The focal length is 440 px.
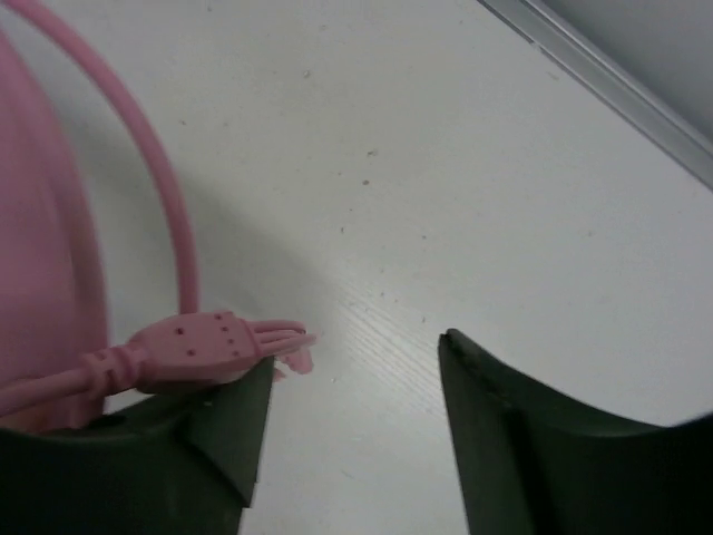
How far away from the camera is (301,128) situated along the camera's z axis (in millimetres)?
374

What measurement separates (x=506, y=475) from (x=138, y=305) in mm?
341

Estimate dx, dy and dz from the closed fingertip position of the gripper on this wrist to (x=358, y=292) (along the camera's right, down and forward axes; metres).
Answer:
(0.002, -0.006, 0.226)

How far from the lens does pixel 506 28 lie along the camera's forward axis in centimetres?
40.4

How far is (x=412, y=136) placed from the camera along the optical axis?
38.5 centimetres

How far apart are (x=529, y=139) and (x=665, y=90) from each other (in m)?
0.17

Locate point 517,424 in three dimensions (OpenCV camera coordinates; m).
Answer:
(0.028, 0.026, 0.075)

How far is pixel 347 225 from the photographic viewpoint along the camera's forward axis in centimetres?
37.6

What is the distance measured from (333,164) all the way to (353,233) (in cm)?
6.2

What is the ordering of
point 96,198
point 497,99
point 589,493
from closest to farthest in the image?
point 589,493 < point 96,198 < point 497,99

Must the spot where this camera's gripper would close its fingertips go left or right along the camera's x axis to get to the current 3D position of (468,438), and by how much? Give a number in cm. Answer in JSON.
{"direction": "right", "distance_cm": 3.0}

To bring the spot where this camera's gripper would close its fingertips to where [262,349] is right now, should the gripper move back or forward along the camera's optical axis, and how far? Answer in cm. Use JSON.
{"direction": "back", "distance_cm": 2.5}

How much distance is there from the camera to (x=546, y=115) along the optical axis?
0.40 m

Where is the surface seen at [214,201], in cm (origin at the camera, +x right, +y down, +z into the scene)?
(-11.9, -5.9, 36.4)

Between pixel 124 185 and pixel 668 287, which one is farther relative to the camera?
pixel 668 287

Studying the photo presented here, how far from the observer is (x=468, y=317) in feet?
1.26

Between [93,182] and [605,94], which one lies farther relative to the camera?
[605,94]

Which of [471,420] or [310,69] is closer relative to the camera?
[471,420]

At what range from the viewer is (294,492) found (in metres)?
0.36

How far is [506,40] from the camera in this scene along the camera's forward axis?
15.84 inches

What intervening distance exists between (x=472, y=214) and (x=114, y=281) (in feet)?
1.00

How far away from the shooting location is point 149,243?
0.36 metres

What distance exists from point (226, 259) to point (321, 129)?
5.36 inches

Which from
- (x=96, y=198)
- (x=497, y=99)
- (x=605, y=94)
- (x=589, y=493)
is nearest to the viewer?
(x=589, y=493)

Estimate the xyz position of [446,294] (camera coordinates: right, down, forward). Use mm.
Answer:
(77, 20, 383)

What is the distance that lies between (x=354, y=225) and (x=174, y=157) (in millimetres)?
159

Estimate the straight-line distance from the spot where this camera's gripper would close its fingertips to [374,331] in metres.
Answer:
0.23
